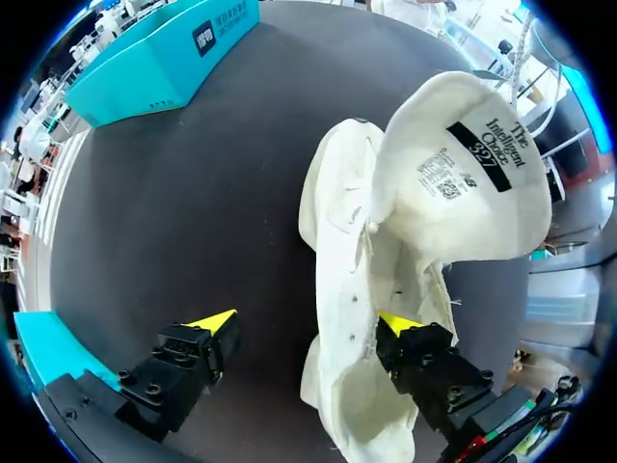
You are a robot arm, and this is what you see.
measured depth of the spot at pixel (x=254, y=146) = 0.21 metres
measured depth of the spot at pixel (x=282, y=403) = 0.16 metres
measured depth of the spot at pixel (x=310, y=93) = 0.23 metres
